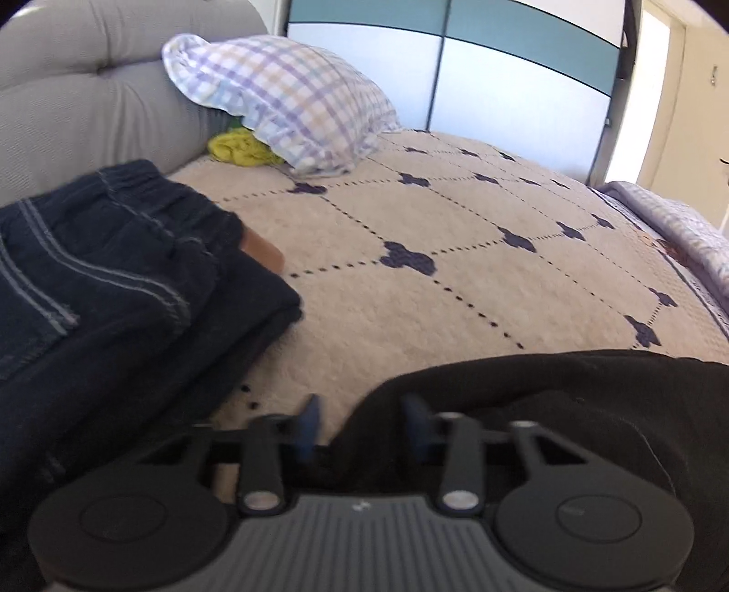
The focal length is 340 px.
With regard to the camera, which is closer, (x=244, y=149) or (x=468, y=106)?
(x=244, y=149)

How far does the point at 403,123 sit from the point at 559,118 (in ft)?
2.460

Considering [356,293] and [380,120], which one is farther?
[380,120]

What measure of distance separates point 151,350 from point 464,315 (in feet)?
0.790

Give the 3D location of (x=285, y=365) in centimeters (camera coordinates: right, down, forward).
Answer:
(-4.8, 2.8, 21.1)

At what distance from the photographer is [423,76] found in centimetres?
120.3

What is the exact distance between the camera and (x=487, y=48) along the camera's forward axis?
3.435 ft

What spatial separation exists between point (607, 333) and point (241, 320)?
349 mm

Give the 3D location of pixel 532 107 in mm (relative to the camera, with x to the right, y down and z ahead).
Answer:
(775, -966, 1175)

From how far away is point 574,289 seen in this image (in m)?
0.356

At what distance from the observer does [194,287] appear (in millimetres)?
128

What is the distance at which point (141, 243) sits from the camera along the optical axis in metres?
0.131

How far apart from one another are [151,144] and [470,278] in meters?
0.493

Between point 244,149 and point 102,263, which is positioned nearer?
point 102,263

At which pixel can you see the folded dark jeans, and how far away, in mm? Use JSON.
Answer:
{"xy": [105, 283], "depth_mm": 105}

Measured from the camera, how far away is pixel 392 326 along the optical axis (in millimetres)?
258

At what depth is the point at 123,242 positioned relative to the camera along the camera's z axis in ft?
0.422

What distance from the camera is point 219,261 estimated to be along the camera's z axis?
0.495 ft

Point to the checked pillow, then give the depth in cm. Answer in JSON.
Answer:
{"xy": [283, 105], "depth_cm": 46.5}
